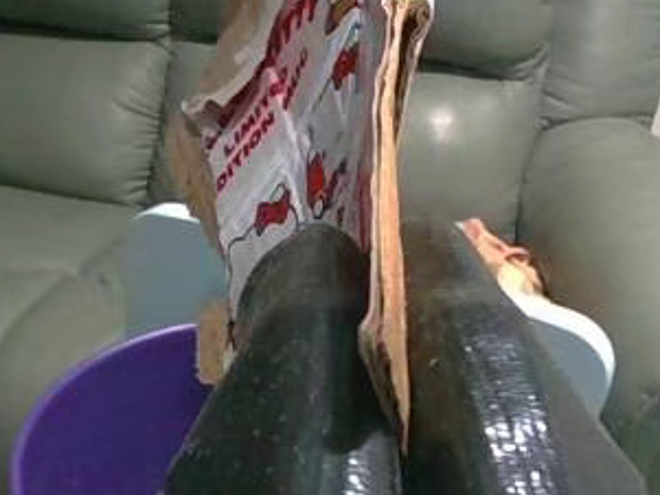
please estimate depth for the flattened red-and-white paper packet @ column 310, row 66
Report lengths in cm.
15.1 centimetres
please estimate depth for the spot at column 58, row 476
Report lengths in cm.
52.4 centimetres
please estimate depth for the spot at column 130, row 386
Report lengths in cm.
59.2 centimetres
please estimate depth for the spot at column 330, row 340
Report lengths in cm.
6.8 centimetres
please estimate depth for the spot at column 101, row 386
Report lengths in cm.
57.4 centimetres
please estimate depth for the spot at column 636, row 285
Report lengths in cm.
93.0 centimetres
